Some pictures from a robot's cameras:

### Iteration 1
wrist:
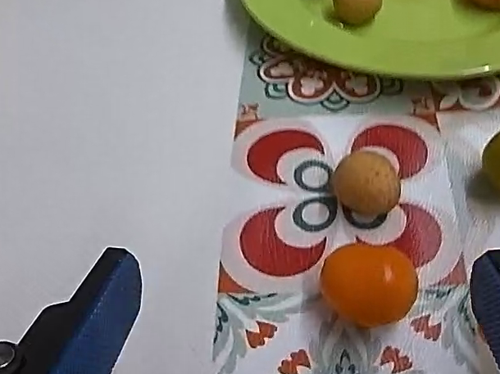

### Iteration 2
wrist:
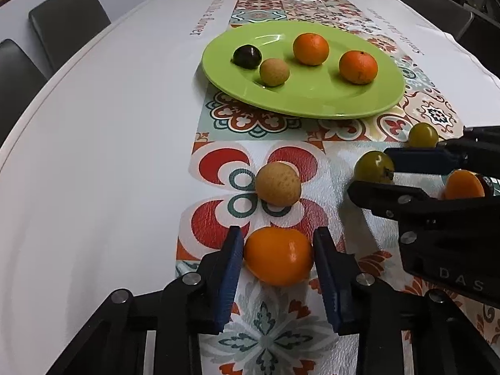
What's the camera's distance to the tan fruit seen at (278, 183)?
137 mm
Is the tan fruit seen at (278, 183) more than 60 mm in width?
no
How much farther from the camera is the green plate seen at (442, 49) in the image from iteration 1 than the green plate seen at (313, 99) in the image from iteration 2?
45 mm
